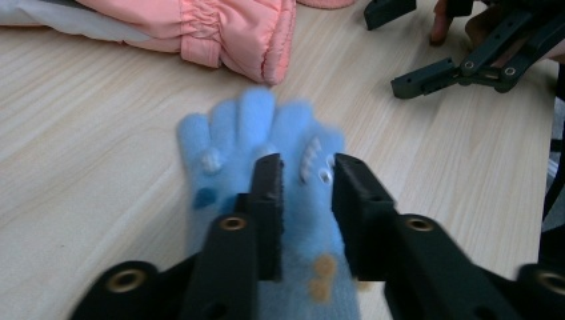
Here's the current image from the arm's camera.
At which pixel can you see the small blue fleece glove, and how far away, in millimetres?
column 267, row 127, 172 mm
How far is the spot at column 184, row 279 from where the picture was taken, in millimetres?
65
